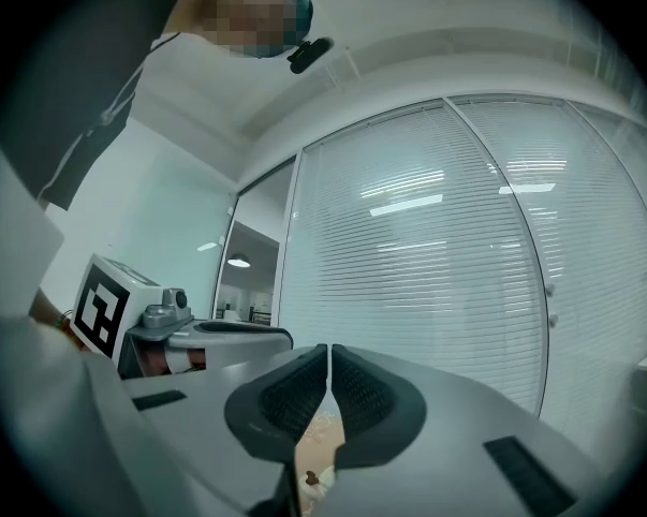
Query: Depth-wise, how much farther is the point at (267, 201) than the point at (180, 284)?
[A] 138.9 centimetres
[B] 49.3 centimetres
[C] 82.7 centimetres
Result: [C]
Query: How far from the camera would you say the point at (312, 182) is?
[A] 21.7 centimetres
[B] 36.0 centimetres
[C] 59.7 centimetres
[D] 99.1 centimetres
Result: [D]
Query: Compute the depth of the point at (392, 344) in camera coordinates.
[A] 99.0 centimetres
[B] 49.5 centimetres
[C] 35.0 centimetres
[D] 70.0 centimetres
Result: [B]
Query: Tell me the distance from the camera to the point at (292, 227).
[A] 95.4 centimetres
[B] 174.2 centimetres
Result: [A]
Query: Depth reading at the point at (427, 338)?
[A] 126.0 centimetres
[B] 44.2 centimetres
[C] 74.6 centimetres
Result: [B]
